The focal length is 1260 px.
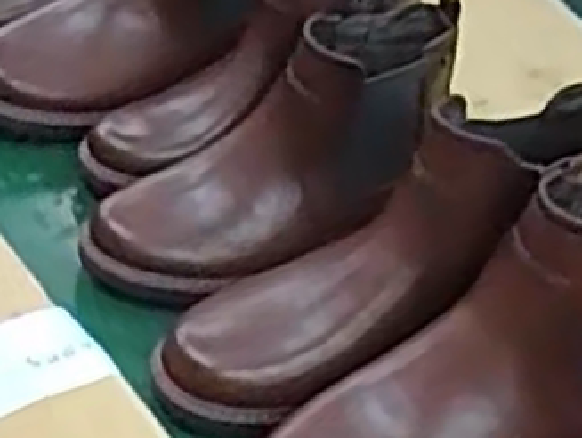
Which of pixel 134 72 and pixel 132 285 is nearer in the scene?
pixel 132 285

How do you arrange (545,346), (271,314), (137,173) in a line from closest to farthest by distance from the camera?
(545,346) < (271,314) < (137,173)

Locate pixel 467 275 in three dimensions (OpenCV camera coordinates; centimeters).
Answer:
(9.1, 2.9, 66.1)

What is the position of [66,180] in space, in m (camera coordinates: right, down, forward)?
(-0.153, -0.026, 0.854)

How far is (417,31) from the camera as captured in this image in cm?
78.2

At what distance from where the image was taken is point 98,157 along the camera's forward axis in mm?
802

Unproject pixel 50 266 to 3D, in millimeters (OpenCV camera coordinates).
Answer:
(-147, 29, 771)

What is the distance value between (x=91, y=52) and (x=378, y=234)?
28.5 cm

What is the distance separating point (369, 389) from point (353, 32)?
22.9 centimetres

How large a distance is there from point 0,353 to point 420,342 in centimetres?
22.0

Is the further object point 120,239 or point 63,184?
point 63,184

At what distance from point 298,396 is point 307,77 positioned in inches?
7.36

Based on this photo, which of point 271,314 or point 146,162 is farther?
point 146,162

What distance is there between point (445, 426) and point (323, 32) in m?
0.242

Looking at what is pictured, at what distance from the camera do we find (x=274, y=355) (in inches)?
27.05

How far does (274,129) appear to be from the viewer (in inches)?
29.72

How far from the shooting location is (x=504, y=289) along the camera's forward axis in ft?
2.073

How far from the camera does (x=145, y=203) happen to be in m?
0.768

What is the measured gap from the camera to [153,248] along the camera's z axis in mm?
763

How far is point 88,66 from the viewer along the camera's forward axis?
0.868m

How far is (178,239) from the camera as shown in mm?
762

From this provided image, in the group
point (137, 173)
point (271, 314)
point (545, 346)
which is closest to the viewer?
point (545, 346)
